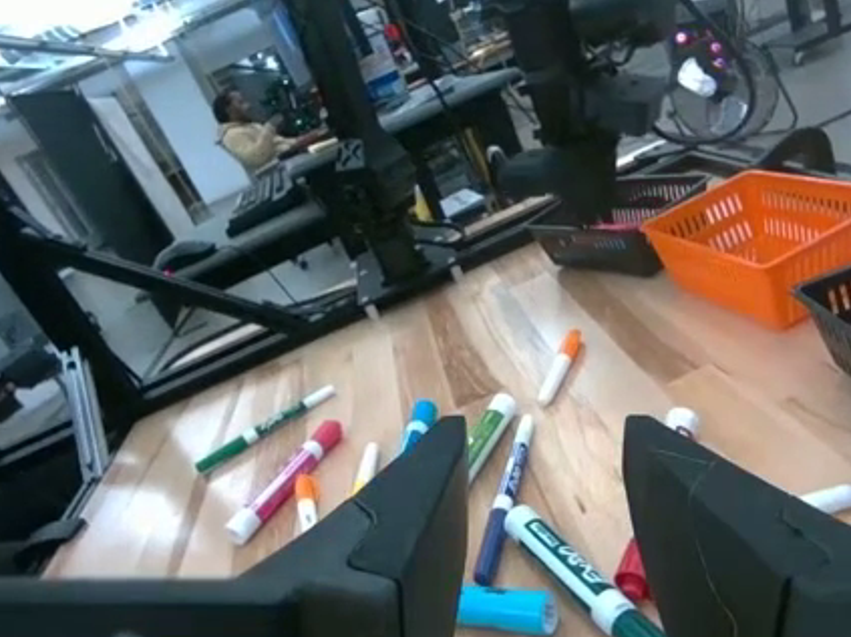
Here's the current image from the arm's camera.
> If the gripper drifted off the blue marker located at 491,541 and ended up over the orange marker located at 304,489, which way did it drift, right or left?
left
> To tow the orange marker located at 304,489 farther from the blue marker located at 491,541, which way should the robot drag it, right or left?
left
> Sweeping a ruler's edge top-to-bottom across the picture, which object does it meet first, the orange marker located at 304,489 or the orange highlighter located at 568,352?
the orange highlighter
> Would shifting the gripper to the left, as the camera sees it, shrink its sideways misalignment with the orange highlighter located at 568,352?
no
